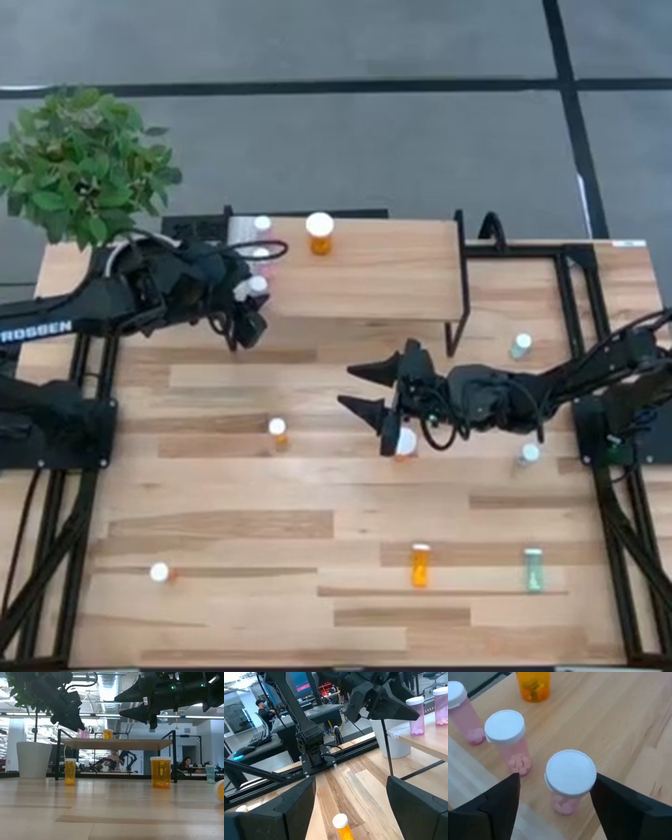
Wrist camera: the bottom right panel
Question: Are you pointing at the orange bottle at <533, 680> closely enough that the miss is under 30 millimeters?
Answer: Nope.

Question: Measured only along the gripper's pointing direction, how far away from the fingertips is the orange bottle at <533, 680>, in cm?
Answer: The orange bottle at <533, 680> is 10.0 centimeters ahead.

